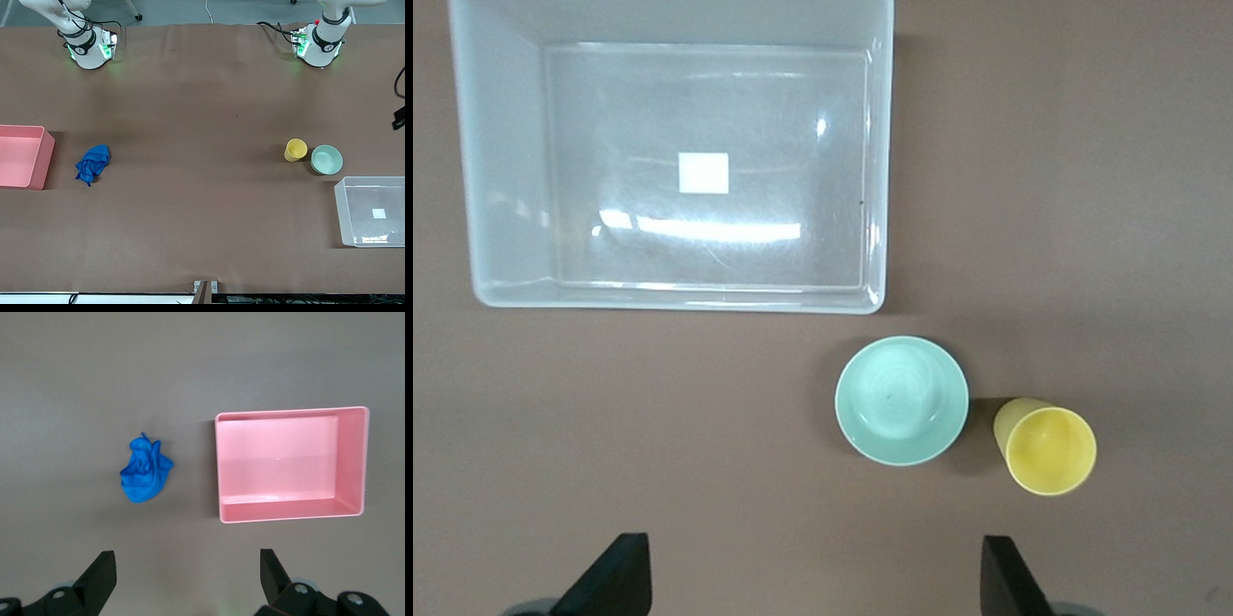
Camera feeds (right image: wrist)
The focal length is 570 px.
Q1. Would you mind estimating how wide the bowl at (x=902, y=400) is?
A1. 0.124 metres

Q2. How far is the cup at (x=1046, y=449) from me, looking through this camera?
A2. 0.519 metres

